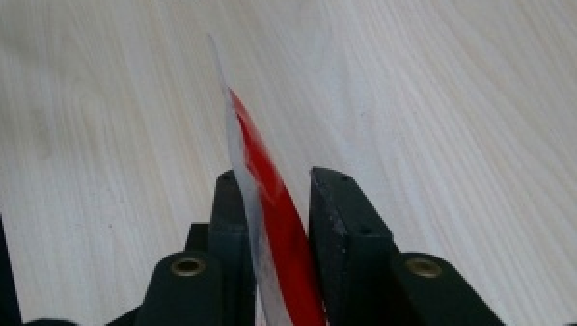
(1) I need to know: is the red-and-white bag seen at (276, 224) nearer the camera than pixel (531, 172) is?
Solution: yes
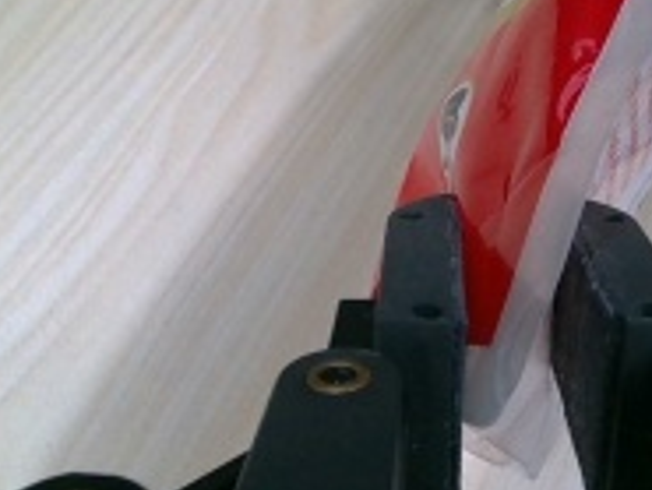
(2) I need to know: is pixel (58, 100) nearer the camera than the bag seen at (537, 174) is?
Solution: no
